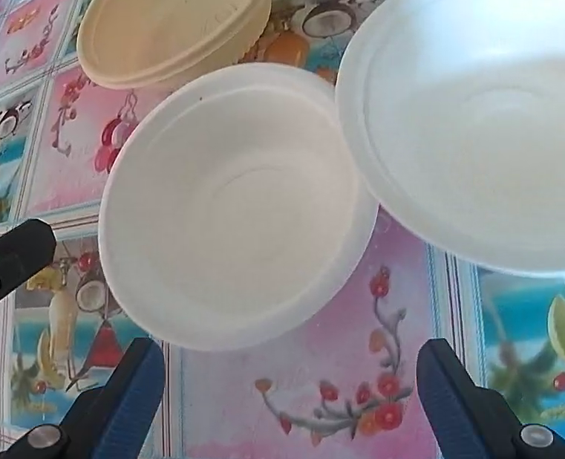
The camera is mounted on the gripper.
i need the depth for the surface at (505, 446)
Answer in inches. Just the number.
2.8
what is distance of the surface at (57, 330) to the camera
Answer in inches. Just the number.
10.0
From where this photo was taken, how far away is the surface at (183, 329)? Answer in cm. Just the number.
17.6
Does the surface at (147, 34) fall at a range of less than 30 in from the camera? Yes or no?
yes
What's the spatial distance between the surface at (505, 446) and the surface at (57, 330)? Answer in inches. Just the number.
10.2
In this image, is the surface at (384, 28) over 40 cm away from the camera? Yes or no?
no
